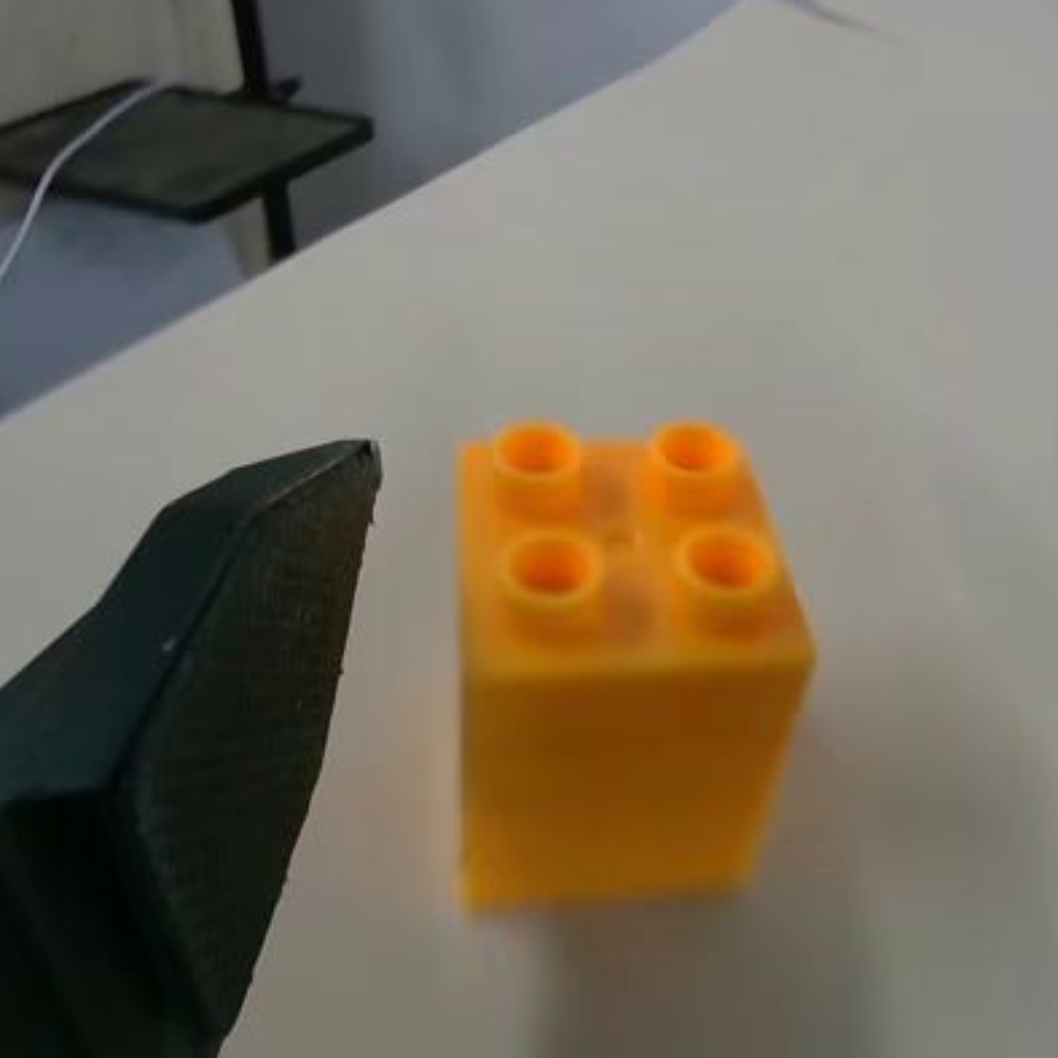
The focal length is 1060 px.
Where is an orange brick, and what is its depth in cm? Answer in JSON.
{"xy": [627, 667], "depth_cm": 9.8}
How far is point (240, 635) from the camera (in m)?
0.07
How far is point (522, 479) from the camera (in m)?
0.11
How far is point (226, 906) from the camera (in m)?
0.07
